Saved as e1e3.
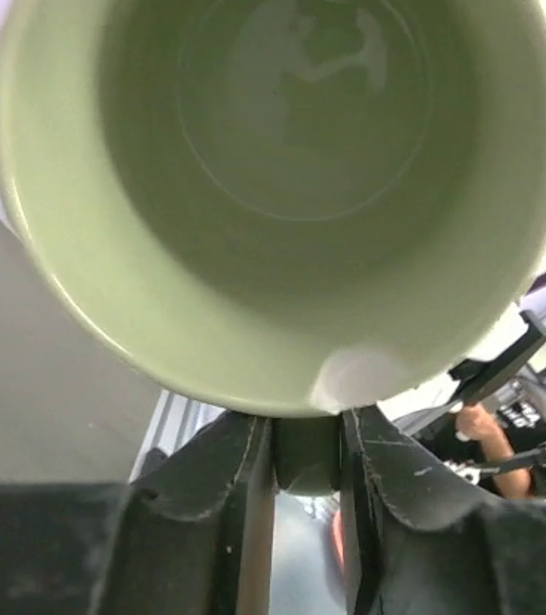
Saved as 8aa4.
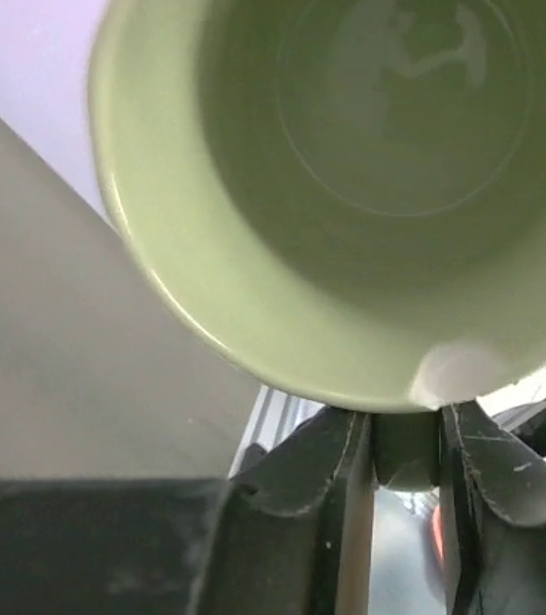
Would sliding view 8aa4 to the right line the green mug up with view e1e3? no
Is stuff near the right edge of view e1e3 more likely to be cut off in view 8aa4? yes
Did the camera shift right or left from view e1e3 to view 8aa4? left
